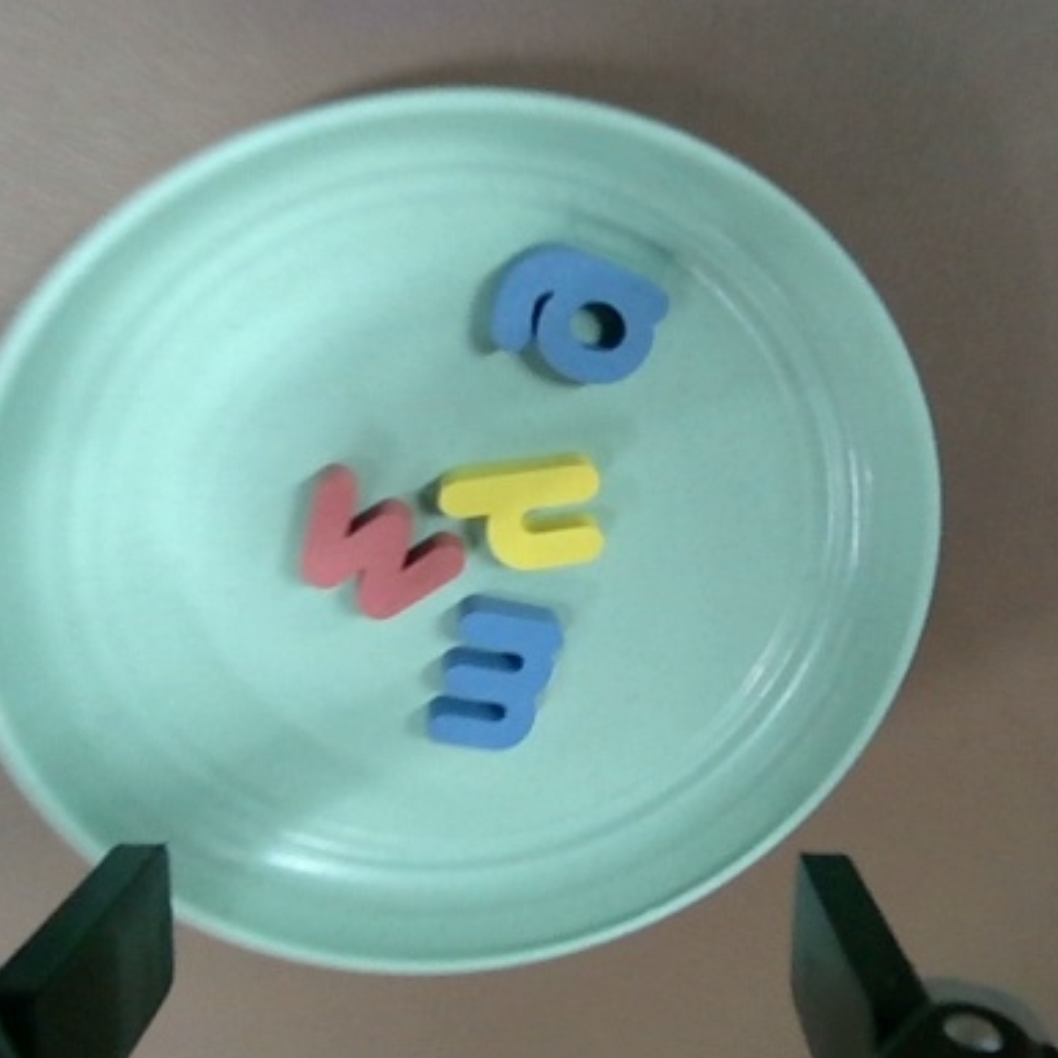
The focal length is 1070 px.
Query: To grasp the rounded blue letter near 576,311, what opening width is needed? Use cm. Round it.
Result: 3 cm
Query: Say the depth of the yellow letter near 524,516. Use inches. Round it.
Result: 9 in
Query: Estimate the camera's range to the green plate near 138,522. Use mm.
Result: 218 mm
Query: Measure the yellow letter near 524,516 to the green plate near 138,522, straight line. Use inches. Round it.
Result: 3 in
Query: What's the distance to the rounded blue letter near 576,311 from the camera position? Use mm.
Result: 214 mm
